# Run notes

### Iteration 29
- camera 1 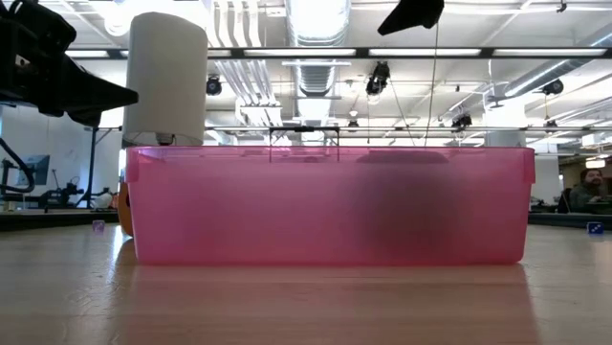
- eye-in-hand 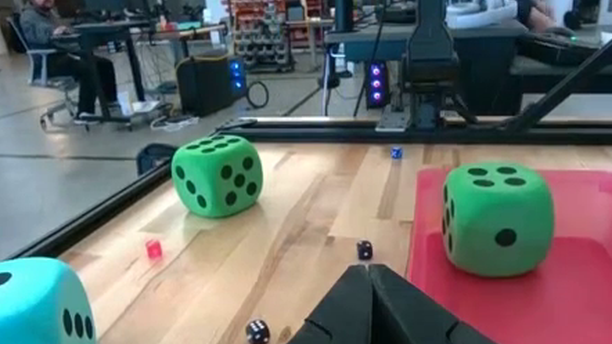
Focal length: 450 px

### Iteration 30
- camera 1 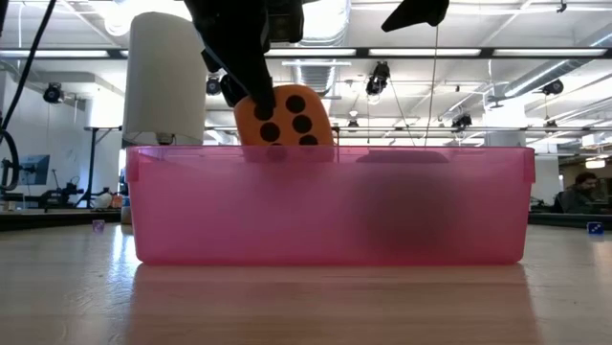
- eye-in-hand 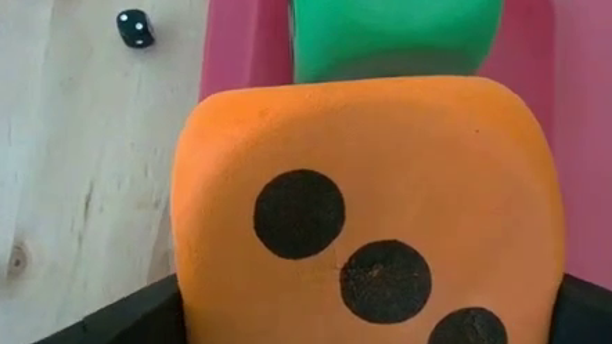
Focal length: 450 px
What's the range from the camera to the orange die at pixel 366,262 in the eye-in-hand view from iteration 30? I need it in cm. It's roughly 8.3 centimeters from the lens.
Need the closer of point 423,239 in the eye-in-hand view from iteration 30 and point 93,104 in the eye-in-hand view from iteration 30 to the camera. Point 423,239 in the eye-in-hand view from iteration 30 is closest.
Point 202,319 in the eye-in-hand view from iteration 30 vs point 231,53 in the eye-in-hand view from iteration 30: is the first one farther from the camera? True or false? False
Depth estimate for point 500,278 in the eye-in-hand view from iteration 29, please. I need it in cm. Depth: 37.2 centimeters.
